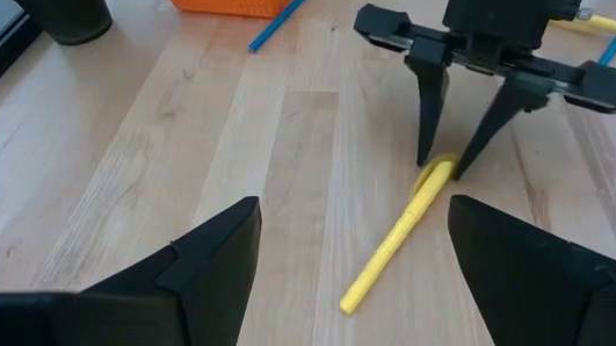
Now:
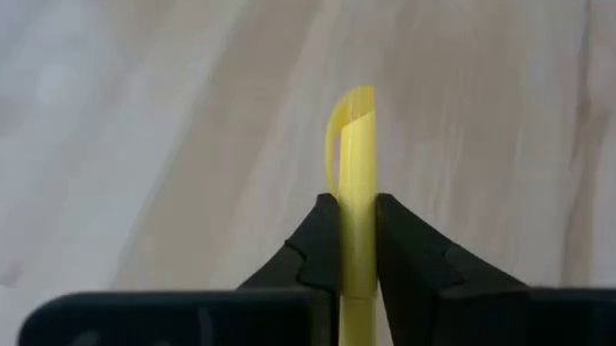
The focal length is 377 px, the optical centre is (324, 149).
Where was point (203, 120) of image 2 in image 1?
[268, 227]
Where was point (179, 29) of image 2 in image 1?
[227, 159]
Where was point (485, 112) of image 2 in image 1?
[473, 190]
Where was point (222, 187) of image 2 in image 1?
[299, 277]
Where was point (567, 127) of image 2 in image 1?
[528, 192]
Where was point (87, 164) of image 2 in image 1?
hidden
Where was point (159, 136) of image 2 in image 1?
hidden
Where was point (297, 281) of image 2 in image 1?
on the gripper
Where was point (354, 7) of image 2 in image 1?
[361, 129]
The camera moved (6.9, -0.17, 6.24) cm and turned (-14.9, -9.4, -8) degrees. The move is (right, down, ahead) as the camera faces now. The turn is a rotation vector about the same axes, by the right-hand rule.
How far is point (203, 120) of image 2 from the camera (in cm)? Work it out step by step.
Match in image 1: (268, 227)
Lens distortion: small
Corrected for the turn = (268, 227) rotated by (14.9, 9.4, 8) degrees = (328, 124)
Shift in x = 328 - 203 = 125 px
Pixels from centre = 328 - 324 = 4 px
Depth = (focal length * move right - pixels from centre * move ahead) / shift = (377 * 6.9 - 4 * 6.24) / 125 = (2601.3 - 24.96) / 125 = 2576.34 / 125 = 20.6 cm
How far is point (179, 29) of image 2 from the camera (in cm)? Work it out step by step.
Match in image 1: (227, 159)
Lens distortion: small
Corrected for the turn = (227, 159) rotated by (14.9, 9.4, 8) degrees = (295, 51)
Shift in x = 295 - 179 = 116 px
Pixels from centre = 295 - 324 = -29 px
Depth = (focal length * move right - pixels from centre * move ahead) / shift = (377 * 6.9 - (-29) * 6.24) / 116 = (2601.3 - (-180.96)) / 116 = 2782.26 / 116 = 24.0 cm
